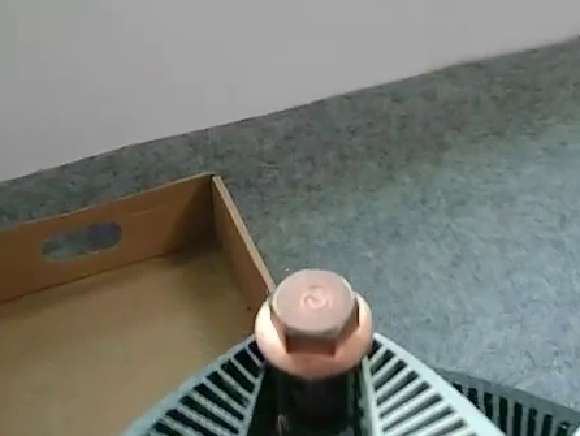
Input: Checking: how far is pixel (277, 408) from my camera right now (inches)?
Output: 4.6 in.
Input: Checking: how far is pixel (471, 86) from my camera right now (inches)?
Output: 22.0 in.
Input: Checking: how far is pixel (210, 434) from my camera right now (inches)?
Output: 3.8 in.
Input: Checking: how far is pixel (112, 275) from my camera right now (inches)?
Output: 16.2 in.
Input: Checking: how far is pixel (239, 299) from my camera right now (inches)?
Output: 15.8 in.
Input: Checking: how far is pixel (156, 65) from my camera right now (inches)?
Output: 17.1 in.
Input: Distance between pixel (515, 435) and pixel (277, 408) please
Give it in inches.
Output: 1.9 in.
